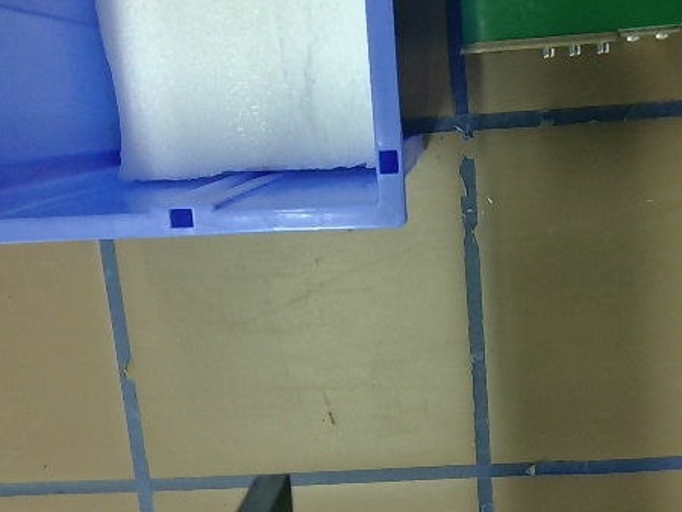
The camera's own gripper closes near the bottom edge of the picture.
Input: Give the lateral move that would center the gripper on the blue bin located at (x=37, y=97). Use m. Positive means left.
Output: 0.221
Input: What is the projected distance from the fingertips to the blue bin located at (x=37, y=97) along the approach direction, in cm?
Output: 20.5
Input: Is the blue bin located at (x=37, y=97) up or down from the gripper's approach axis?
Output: up
